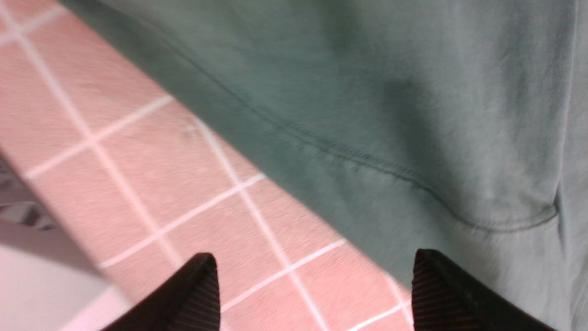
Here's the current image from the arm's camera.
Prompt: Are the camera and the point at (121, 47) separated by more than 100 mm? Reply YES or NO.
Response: YES

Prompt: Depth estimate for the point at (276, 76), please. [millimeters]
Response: I'd say 179 mm.

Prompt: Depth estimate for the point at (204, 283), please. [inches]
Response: It's 4.0 in away.

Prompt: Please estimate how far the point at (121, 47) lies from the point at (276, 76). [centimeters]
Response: Around 6.5 cm.

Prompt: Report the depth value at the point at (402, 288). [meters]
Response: About 0.235 m.

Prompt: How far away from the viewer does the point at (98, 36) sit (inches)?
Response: About 6.9 in from the camera.

